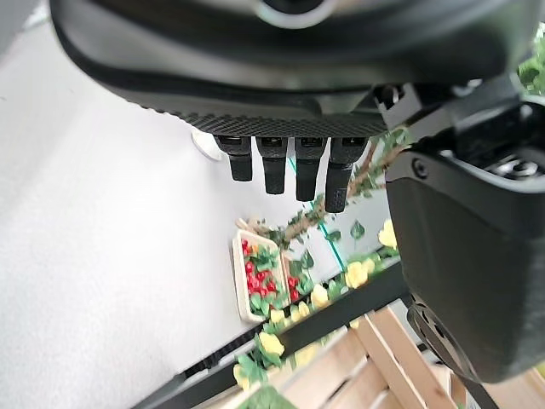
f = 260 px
The spot at (394, 97) has a depth from the camera of 0.058 meters.
Out of the spot at (241, 169) and the spot at (532, 350), closest to the camera is the spot at (532, 350).
The image puts the spot at (254, 115) at a depth of 0.065 meters.
